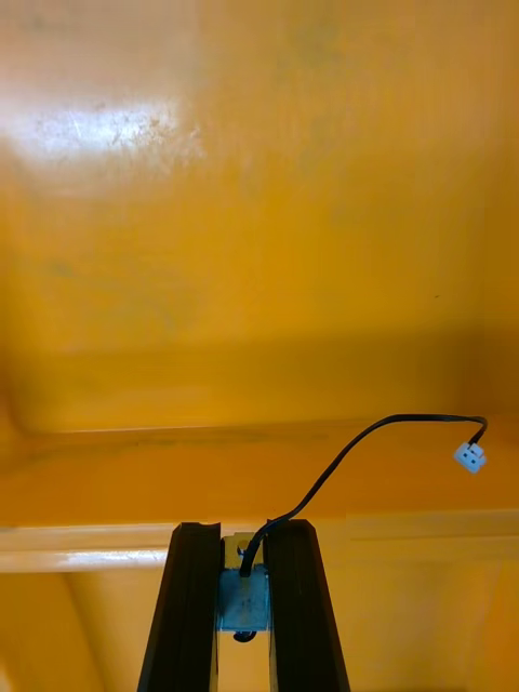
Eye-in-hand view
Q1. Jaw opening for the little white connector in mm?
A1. 14 mm

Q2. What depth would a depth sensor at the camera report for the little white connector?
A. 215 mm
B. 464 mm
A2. A. 215 mm

